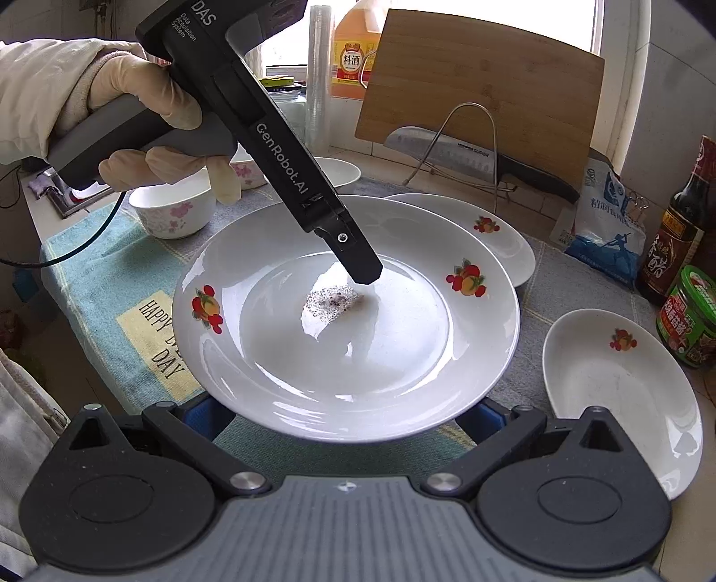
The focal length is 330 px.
| sensor-to-surface at (449, 289) distance (cm) | 18.4 |
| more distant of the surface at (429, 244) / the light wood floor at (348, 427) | no light wood floor in this image |
| est. distance the surface at (93, 107) to the floral bowl at (172, 211) (cm) | 17.3 |
